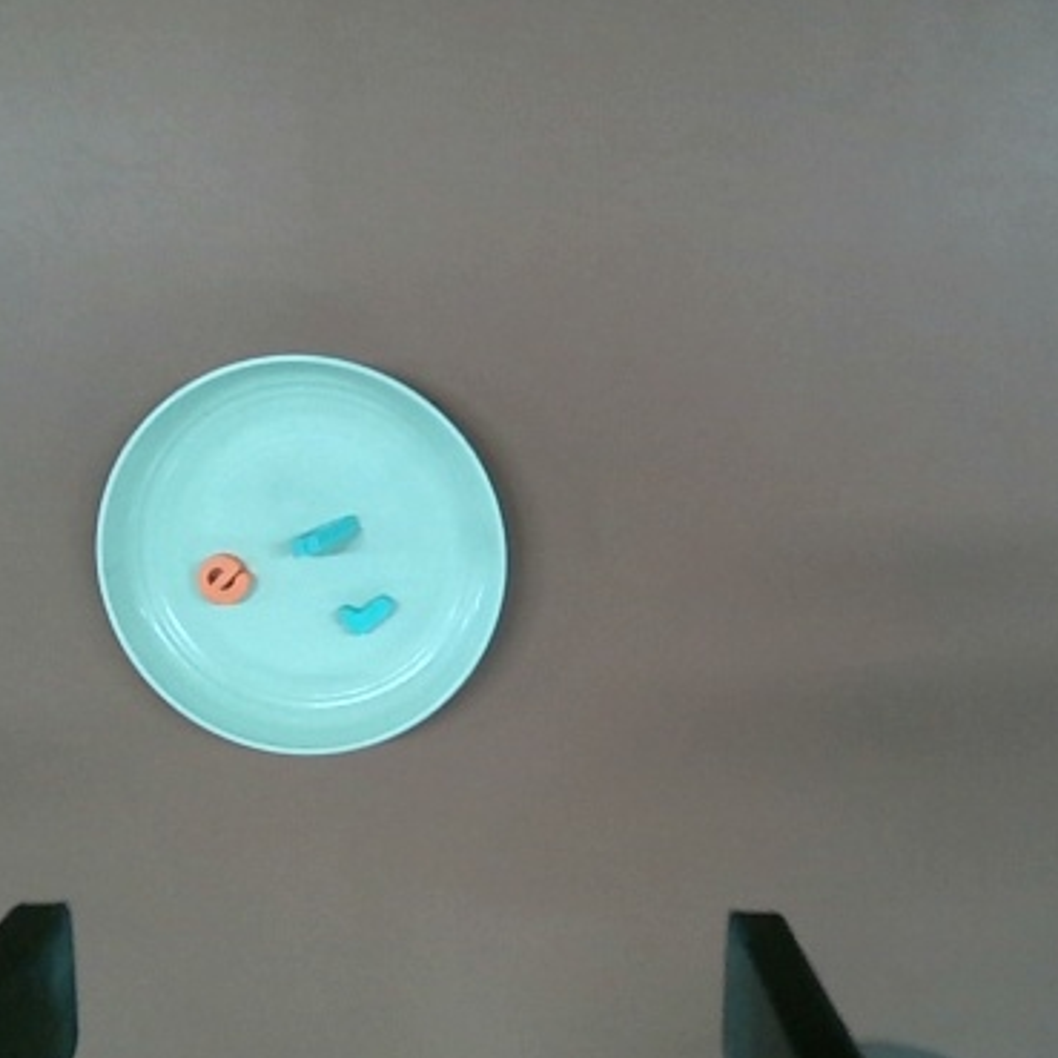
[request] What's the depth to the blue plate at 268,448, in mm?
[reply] 543 millimeters
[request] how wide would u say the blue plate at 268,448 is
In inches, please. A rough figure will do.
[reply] 8 inches
